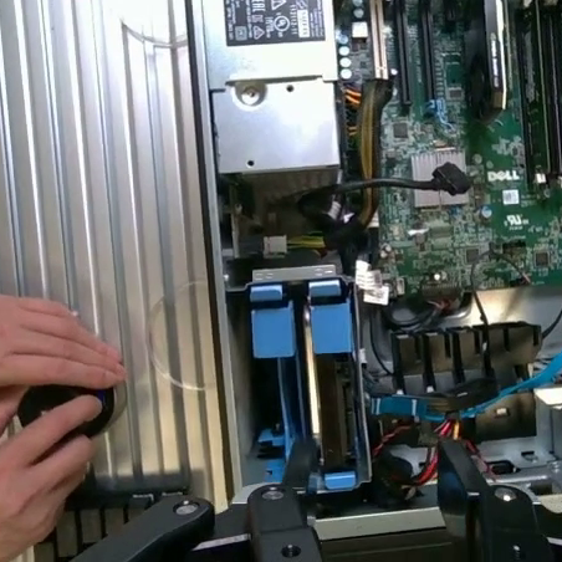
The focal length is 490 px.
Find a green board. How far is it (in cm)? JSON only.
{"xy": [558, 226], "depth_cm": 41.0}
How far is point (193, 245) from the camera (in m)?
0.422
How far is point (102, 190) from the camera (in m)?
0.417
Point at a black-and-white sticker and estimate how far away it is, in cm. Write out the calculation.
Position in the image: (274, 1)
Endpoints: (225, 5), (322, 5)
Size in the image = 322 - 225 = 97 px
Actual size ≈ 4.9 cm
Distance from the camera = focal length * actual size / size in the image = 490 * 4.9 / 97 = 24.8 cm
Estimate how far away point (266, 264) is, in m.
0.309
